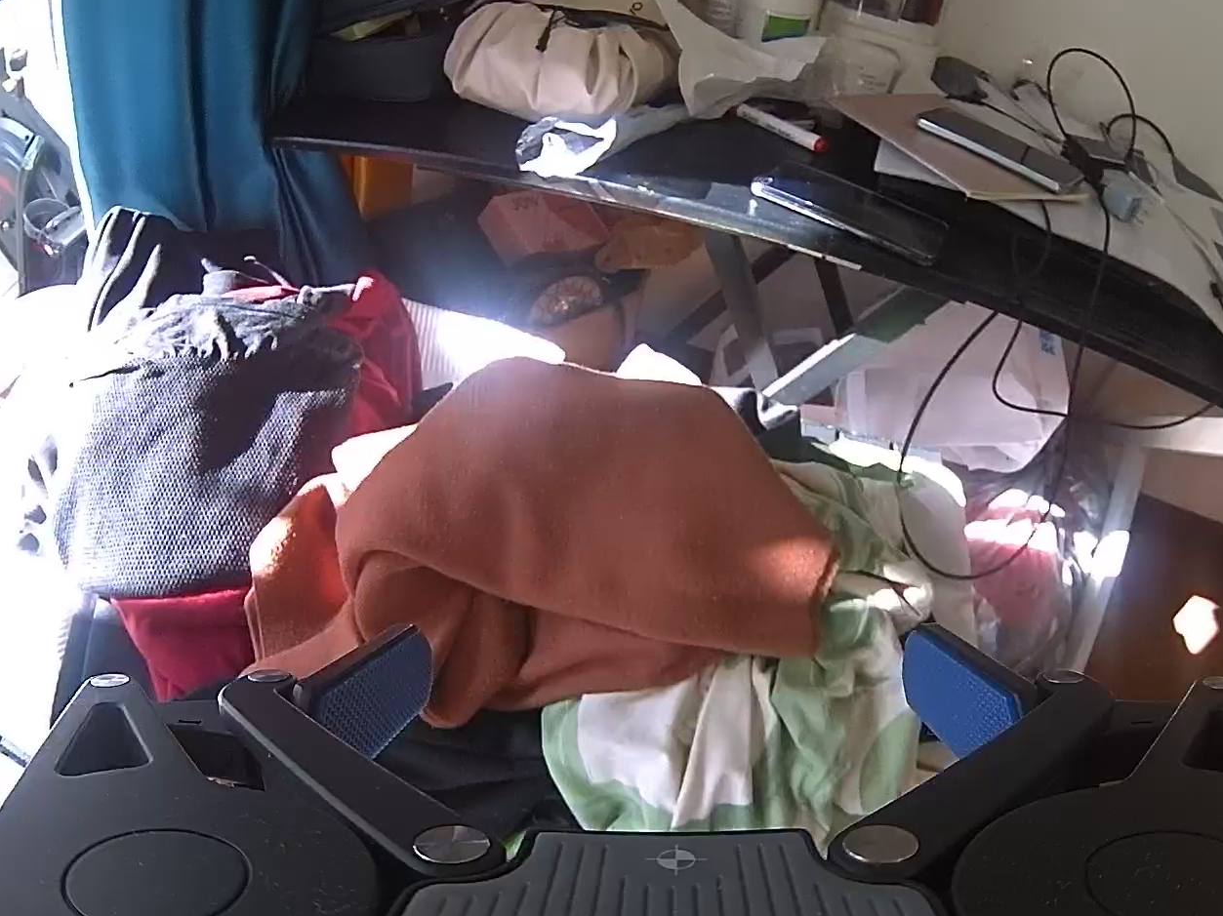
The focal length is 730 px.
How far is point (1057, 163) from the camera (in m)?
0.597
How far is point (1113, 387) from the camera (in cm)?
110.1
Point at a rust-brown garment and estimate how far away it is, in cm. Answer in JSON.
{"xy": [568, 528], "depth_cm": 37.9}
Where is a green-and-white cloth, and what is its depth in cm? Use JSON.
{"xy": [753, 743], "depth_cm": 37.3}
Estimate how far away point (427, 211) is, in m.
0.958
